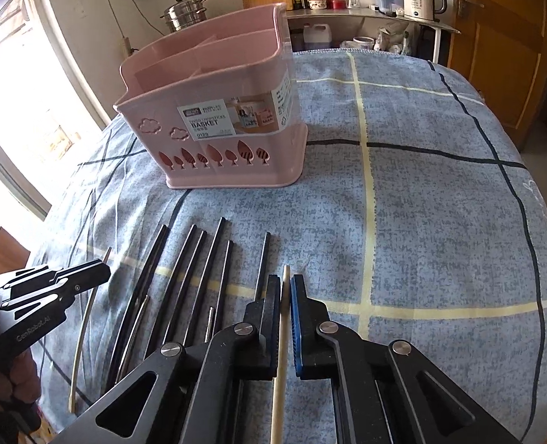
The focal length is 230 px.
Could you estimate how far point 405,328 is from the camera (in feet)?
0.383

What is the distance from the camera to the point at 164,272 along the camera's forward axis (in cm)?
17.7

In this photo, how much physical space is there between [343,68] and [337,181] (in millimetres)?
260

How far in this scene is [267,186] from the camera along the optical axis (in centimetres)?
20.2

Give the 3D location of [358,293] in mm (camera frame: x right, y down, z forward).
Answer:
(54, 45, 137)

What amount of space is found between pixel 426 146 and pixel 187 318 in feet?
0.871

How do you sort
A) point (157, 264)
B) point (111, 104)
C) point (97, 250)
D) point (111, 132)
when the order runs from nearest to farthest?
point (157, 264) → point (97, 250) → point (111, 132) → point (111, 104)

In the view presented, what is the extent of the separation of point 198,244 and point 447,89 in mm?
414

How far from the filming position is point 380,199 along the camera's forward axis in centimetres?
16.9

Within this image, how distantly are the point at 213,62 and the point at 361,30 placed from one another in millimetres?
1491

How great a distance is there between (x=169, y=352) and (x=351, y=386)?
2.28 inches

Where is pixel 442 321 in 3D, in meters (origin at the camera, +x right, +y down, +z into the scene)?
(0.107, 0.064, 0.111)

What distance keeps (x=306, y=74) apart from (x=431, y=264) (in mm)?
331

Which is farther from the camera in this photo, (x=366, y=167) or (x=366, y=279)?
(x=366, y=167)

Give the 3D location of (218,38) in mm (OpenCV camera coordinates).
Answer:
(-54, -173, 167)

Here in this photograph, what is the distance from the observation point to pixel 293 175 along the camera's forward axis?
0.649ft

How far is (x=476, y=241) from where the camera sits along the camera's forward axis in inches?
5.06

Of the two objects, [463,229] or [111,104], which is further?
[111,104]

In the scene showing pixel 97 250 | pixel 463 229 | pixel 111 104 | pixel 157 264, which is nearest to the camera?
pixel 463 229

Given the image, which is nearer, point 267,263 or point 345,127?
point 267,263

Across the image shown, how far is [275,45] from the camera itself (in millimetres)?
133

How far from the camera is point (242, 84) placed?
4.99 inches

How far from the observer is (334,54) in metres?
0.355
